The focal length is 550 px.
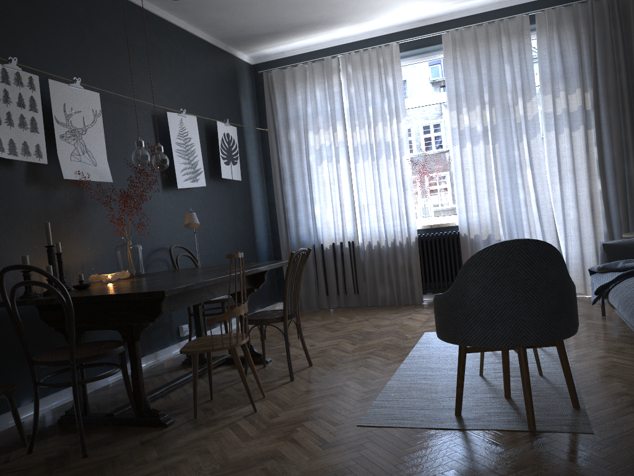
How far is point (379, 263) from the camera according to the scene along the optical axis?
6017 mm

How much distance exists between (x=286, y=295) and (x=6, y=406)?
5.68ft

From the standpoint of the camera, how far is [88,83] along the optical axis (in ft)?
13.1

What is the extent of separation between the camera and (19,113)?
129 inches

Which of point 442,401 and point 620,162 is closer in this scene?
point 442,401

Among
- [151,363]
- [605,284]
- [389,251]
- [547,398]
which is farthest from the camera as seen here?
[389,251]

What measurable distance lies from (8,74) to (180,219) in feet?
6.36

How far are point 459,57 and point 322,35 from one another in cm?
149

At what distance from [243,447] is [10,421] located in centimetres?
158

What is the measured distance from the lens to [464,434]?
2.34 m

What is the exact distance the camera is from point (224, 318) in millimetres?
2856

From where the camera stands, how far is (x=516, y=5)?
5.52m

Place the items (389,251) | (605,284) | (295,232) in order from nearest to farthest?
(605,284)
(389,251)
(295,232)

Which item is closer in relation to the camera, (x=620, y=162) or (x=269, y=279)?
(x=620, y=162)

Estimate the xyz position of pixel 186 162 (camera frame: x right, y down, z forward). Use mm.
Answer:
(-1166, -752, 4913)

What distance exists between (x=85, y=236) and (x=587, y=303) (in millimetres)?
4246

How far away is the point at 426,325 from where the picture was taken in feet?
15.6

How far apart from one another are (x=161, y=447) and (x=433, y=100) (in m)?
4.77

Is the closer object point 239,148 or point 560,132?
point 560,132

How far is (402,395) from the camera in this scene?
2.92m

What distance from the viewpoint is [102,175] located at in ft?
12.7

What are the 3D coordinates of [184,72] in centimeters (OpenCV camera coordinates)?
(-125, -164, 517)

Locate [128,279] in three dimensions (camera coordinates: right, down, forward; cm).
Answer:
(-129, 22, 376)
